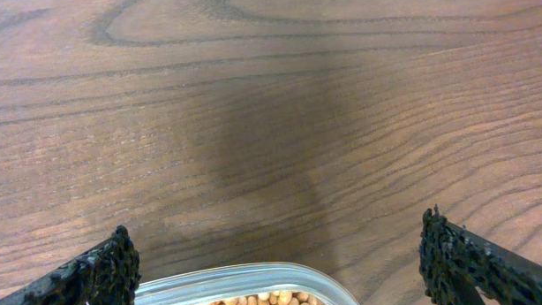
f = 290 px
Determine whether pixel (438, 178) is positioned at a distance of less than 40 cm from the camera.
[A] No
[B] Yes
[B] Yes
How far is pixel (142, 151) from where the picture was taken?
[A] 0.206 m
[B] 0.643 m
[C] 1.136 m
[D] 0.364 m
[A] 0.206 m
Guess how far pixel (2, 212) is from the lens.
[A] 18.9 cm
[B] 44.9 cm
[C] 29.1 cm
[A] 18.9 cm
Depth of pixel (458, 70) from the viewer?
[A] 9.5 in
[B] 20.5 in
[A] 9.5 in
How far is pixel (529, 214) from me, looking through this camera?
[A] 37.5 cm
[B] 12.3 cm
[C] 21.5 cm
[C] 21.5 cm
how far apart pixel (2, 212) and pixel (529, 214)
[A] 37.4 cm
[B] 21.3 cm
[A] 37.4 cm
